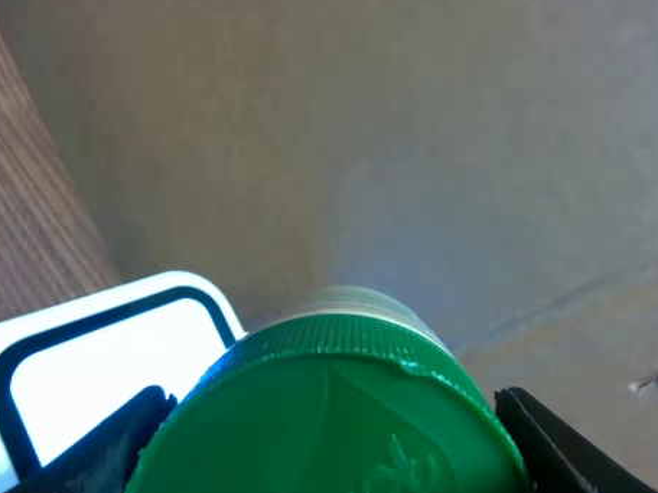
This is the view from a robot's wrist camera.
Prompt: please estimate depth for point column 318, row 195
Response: Roughly 23.7 cm

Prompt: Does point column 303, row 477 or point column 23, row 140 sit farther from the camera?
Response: Point column 23, row 140

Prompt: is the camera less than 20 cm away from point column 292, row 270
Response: No

